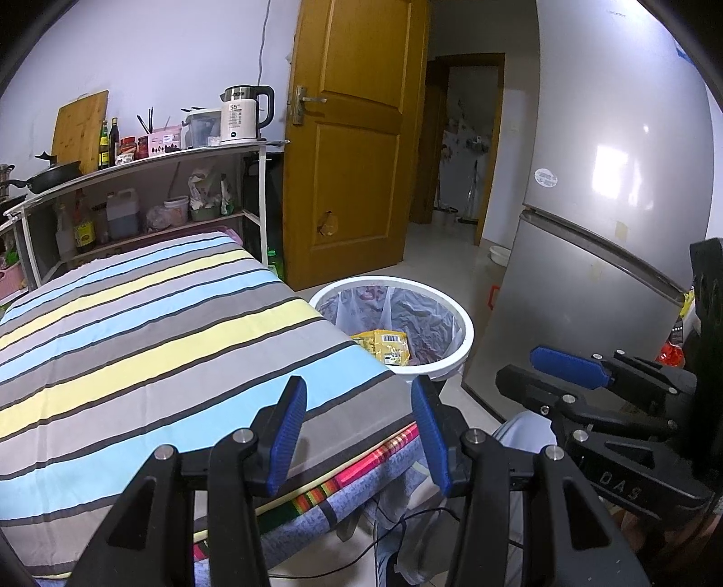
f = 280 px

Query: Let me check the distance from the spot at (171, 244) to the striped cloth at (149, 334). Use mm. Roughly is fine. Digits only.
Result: 307
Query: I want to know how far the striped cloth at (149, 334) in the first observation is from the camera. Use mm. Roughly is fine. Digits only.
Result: 240
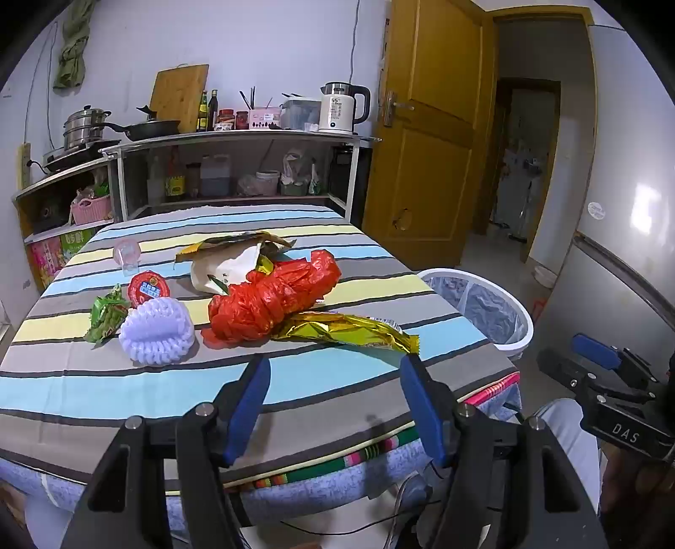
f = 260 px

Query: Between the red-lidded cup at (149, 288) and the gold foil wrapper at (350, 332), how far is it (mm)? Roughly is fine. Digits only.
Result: 203
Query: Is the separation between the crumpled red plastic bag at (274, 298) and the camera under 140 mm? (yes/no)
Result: no
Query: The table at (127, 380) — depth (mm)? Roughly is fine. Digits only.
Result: 150
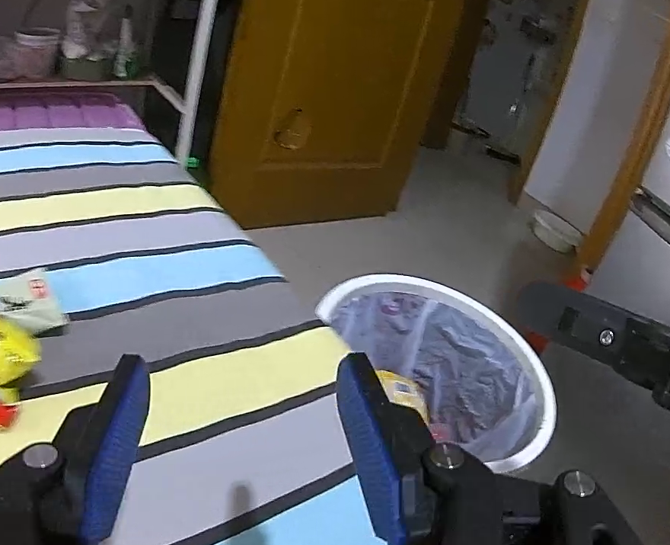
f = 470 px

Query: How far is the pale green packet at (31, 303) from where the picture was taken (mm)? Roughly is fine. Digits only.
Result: 237
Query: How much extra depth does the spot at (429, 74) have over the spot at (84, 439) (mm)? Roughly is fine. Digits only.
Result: 1410
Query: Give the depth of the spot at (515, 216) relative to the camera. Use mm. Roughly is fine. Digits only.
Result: 2379
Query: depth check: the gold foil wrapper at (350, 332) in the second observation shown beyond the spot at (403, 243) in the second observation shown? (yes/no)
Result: no
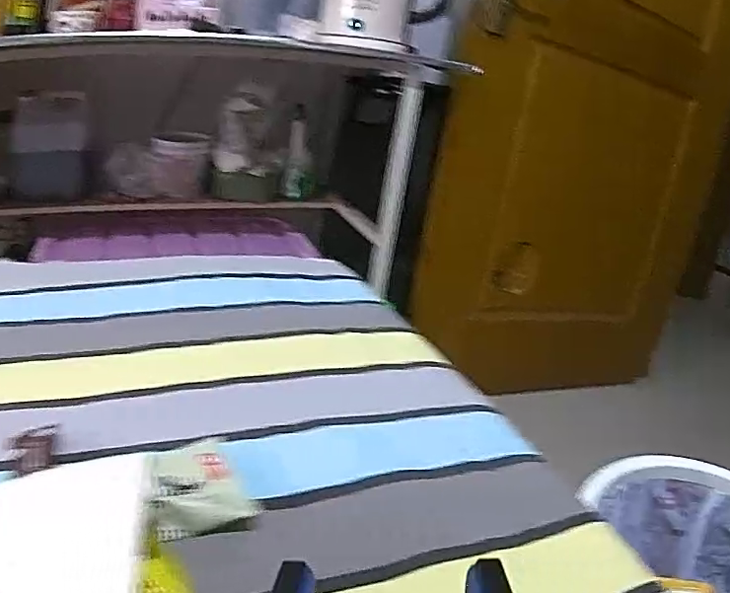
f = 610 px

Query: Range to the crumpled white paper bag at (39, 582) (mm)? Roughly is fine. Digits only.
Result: 148
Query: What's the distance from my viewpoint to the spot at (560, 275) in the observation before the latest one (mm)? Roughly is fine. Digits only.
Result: 1921
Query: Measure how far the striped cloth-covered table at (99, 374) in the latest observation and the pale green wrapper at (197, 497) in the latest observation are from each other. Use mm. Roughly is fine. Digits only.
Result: 129
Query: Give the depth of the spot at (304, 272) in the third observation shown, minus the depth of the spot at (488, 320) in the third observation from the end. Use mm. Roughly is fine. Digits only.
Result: 832
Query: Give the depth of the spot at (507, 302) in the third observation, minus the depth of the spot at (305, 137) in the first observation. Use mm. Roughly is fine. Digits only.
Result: 555
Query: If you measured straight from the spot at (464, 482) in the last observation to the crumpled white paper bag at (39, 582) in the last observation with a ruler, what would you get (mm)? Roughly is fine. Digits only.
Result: 202
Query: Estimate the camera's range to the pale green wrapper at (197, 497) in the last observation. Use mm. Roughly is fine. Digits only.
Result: 239
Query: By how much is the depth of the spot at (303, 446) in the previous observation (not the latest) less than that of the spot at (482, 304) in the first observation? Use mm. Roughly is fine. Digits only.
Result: 1217
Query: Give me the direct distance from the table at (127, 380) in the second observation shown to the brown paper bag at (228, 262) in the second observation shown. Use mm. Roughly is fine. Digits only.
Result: 156
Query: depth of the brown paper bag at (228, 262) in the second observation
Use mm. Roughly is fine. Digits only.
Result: 253
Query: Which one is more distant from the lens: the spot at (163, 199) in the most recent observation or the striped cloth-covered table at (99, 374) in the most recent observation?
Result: spot at (163, 199) in the most recent observation
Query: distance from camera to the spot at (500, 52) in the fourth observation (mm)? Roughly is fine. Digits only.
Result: 1063
